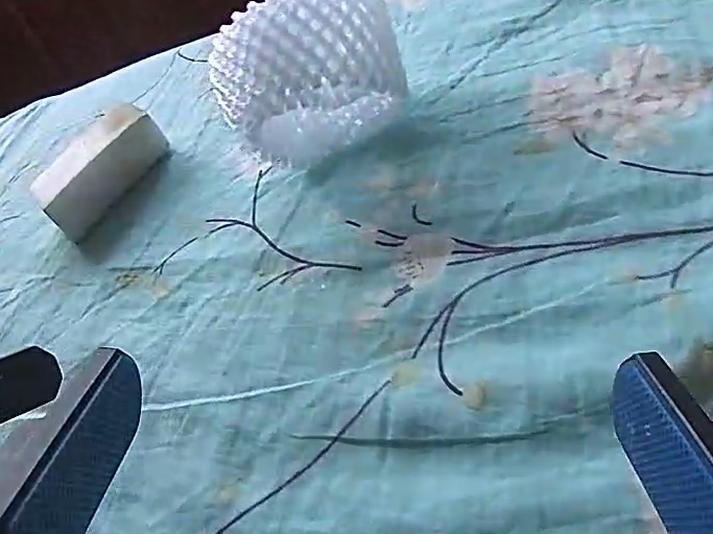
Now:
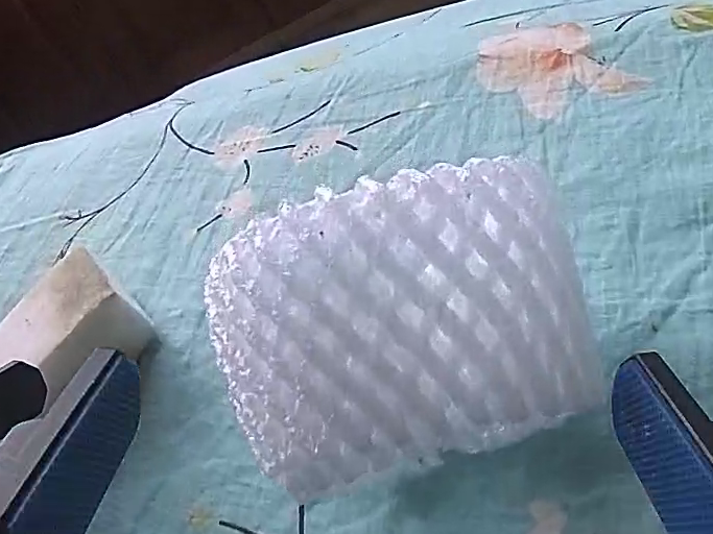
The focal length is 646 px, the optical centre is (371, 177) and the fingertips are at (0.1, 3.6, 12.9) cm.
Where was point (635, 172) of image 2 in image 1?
[455, 25]
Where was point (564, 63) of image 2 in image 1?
out of view
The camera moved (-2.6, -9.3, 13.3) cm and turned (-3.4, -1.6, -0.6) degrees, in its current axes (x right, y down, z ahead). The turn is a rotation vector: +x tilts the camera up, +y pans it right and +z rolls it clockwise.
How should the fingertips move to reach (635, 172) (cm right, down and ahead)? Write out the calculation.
In image 1: (455, 25)
Lens distortion: large, but it has little effect on this depth
With the camera's turn undone = (455, 25) rotated by (3.4, 1.6, 0.6) degrees = (477, -16)
Shift in y = -16 - 172 = -188 px
Pixels from centre = -16 - 177 = -193 px
Depth = (focal length * move down - pixels from centre * move ahead) / shift = (646 * (-9.3) - (-193) * 13.3) / (-188) = (-6007.8 - (-2566.9)) / (-188) = -3440.9 / (-188) = 18.3 cm
Right of the camera ≈ 8.0 cm
Down from the camera ≈ -0.1 cm
From the fingertips = (right, down, depth) - fingertips = (8.0, -0.1, 18.3) - (0.1, 3.6, 12.9) = (7.9, -3.7, 5.4) cm
Is that point where the fingertips would close? no
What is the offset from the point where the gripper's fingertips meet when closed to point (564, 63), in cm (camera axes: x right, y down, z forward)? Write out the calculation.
In image 1: out of view, so can't triangulate
Depth by eye ≈ 23.0 cm
Right of the camera ≈ 7.2 cm
Down from the camera ≈ -4.2 cm
From the fingertips = (right, down, depth) - fingertips = (7.2, -4.2, 23.0) - (0.1, 3.6, 12.9) = (7.1, -7.8, 10.1) cm
Is that point where the fingertips would close? no
